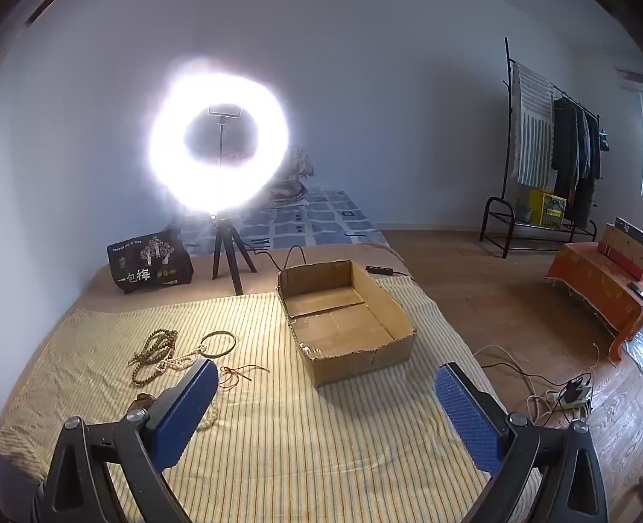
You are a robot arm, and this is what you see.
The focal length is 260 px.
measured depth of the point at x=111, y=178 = 73.5 cm
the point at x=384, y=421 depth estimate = 28.9 cm
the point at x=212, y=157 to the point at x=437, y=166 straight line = 178.5 cm
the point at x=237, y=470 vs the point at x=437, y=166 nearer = the point at x=237, y=470
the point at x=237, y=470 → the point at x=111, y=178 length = 104.6 cm
